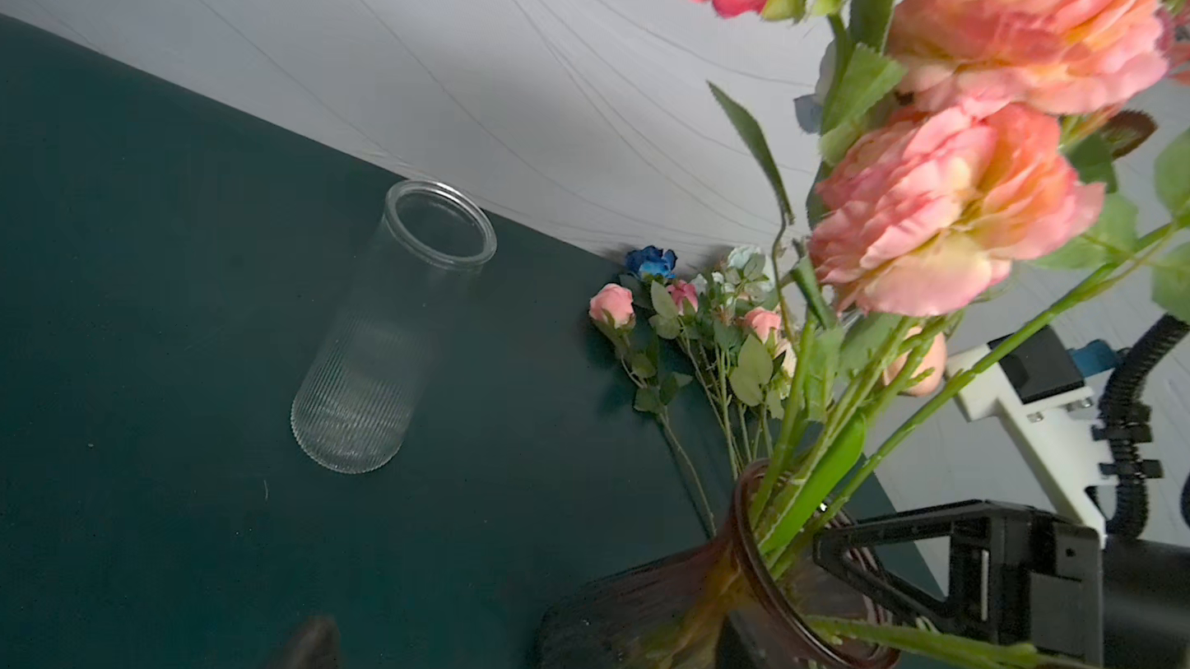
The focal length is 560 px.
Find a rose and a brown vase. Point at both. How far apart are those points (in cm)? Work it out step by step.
Rose: pixel (953, 192), depth ≈ 16.4 cm
Brown vase: pixel (624, 648), depth ≈ 31.7 cm
Gap in the image plane ≈ 21.9 cm
Depth gap = 31.7 − 16.4 = 15.3 cm
Distance = √(gap in the image plane² + depth gap²) = √(21.9² + 15.3²) = 26.7 cm
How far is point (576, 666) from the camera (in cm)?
34.7
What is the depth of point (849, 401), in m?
0.223
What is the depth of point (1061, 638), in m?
0.217
